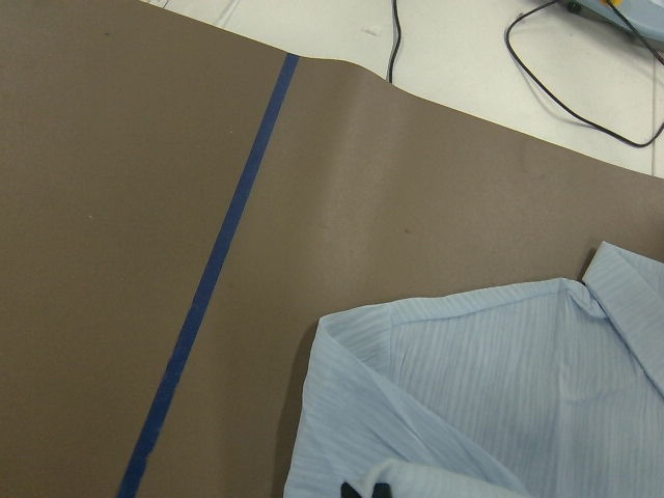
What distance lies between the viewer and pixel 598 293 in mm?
354

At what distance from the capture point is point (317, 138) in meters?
0.361

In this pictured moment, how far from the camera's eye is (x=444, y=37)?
0.553 m

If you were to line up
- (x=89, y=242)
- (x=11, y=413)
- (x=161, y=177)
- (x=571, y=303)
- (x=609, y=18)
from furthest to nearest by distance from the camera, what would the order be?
(x=609, y=18), (x=571, y=303), (x=161, y=177), (x=89, y=242), (x=11, y=413)

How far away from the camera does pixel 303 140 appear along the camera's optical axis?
0.358m

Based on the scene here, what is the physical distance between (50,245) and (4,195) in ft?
0.150

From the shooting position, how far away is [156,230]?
31.5 cm

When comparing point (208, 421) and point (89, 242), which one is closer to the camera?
point (208, 421)

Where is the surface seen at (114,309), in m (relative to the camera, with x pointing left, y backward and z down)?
(0.133, -0.295, 0.035)

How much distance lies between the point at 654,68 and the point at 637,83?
4.0cm

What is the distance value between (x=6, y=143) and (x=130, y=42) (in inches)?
4.51

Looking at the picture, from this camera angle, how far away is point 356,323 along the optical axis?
317 millimetres

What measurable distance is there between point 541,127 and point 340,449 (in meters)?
0.423

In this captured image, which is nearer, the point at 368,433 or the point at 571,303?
the point at 368,433

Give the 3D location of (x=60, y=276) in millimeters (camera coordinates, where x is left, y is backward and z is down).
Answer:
(167, -295, 15)

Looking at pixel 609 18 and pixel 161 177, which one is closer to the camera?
pixel 161 177

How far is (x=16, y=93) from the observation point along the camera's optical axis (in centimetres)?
32.9

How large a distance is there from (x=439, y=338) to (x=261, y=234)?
13.9cm

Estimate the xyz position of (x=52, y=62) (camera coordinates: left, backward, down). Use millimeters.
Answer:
(199, -342, -135)

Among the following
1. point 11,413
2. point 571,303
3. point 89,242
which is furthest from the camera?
point 571,303

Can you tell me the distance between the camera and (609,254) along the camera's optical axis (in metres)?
0.364

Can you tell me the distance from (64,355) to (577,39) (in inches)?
25.12

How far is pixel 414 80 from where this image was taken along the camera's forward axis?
0.526 metres
